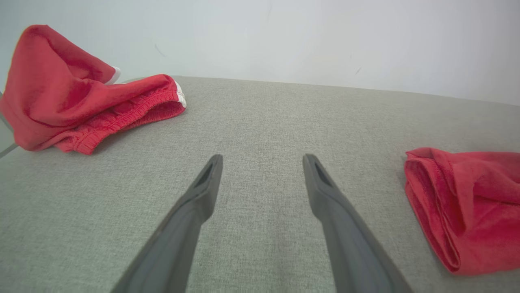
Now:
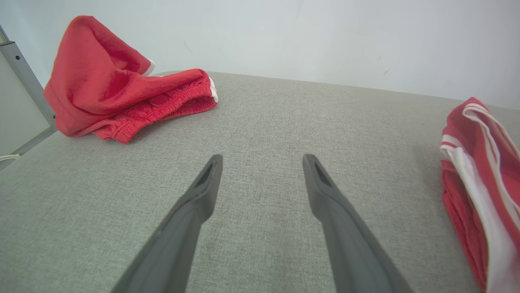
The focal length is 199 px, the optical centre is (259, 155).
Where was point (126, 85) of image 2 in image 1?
[87, 94]
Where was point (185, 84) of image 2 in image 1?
[150, 90]
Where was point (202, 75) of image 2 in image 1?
[167, 81]
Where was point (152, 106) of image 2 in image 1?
[116, 115]
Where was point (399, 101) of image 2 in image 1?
[367, 97]
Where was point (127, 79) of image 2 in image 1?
[88, 89]
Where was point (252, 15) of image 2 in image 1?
[222, 18]
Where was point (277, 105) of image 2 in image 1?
[248, 107]
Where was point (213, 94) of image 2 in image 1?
[181, 99]
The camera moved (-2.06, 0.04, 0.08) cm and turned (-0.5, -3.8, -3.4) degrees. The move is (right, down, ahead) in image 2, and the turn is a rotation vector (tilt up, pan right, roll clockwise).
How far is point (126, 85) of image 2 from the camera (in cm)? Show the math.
In image 1: (87, 94)
Lens distortion: too large to triangulate
Depth by eye ≈ 23.3 cm
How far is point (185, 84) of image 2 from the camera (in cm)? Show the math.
In image 1: (150, 90)
Lens distortion: small
Corrected for the turn = (150, 90) rotated by (0.5, 3.8, 3.4) degrees = (170, 84)
Disparity in x = 170 − 185 = -15 px
Pixels from centre = 170 − 259 = -89 px
Depth = (focal length × move right − pixels from centre × move ahead) ÷ disparity = (199 × (-2.06) − (-89) × 0.08) ÷ (-15) = (-409.94 − (-7.12)) ÷ (-15) = -402.82 ÷ (-15) = 26.9 cm
